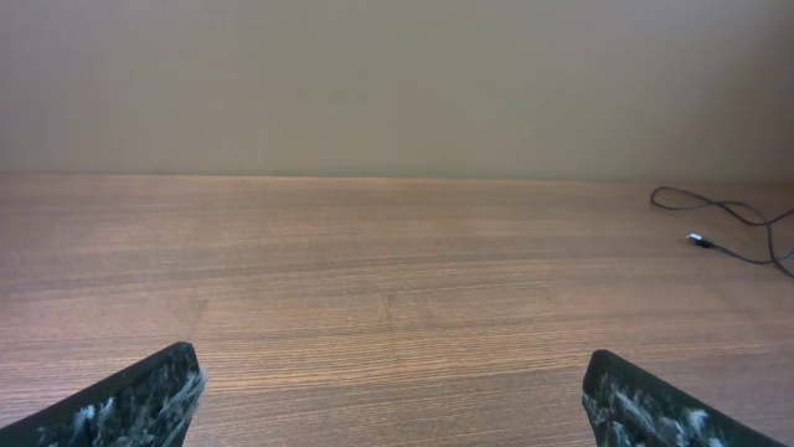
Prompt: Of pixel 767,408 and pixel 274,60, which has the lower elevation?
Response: pixel 767,408

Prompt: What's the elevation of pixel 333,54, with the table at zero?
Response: about 173 mm

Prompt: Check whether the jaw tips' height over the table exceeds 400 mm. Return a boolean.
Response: false

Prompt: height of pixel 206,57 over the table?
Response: about 160 mm

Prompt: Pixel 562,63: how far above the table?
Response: about 184 mm

